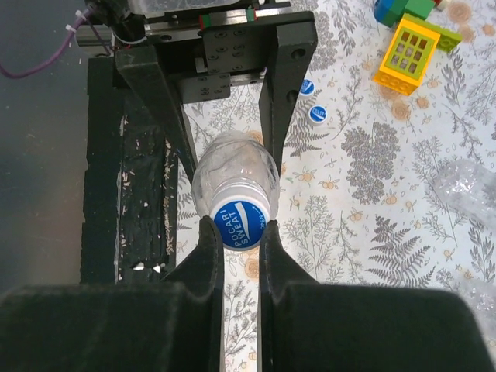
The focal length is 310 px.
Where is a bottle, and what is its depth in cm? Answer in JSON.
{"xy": [235, 187], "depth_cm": 15.2}
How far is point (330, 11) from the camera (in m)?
0.503
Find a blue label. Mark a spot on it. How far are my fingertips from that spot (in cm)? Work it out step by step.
Where the fingertips would meet: at (245, 228), depth: about 14.9 cm
Blue label: at (240, 221), depth: about 14.2 cm
Ahead = object depth - fingertip depth = 14.2 - 14.9 = -0.7 cm
Right of the fingertips: about -0.2 cm
Down from the fingertips: about -0.4 cm
Total distance = sqrt(ahead^2 + right^2 + down^2) = sqrt((-0.7)^2 + (-0.2)^2 + (-0.4)^2) = 0.8 cm
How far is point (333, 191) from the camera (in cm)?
45.8
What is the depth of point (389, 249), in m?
0.444
